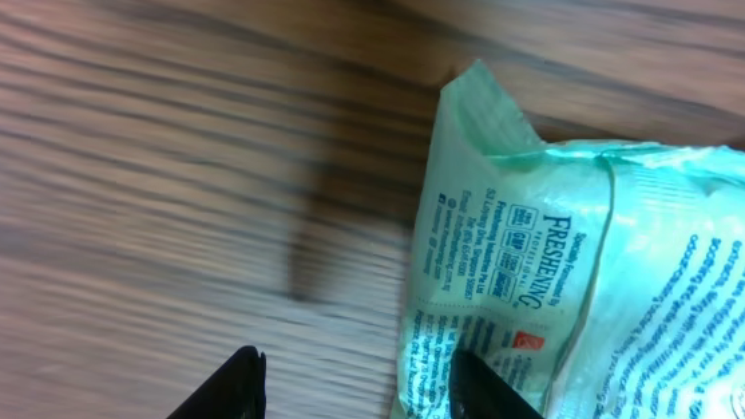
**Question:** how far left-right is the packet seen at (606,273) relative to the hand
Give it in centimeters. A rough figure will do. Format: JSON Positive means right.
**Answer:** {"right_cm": 5}

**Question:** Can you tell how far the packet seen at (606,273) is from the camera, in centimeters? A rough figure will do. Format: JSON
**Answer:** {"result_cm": 9}

